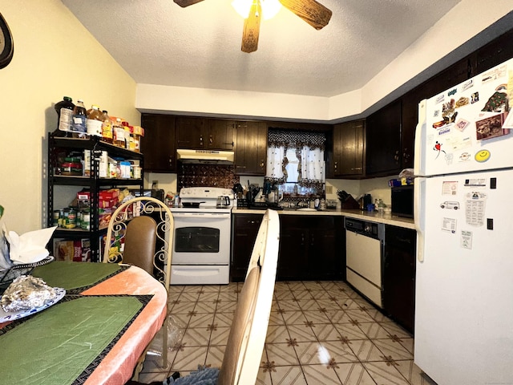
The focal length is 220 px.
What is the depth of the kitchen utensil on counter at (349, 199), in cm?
322.7
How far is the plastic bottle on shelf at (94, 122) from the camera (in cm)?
147.9
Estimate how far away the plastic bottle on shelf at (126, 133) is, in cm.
186.1
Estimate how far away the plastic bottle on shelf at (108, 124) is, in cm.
158.7
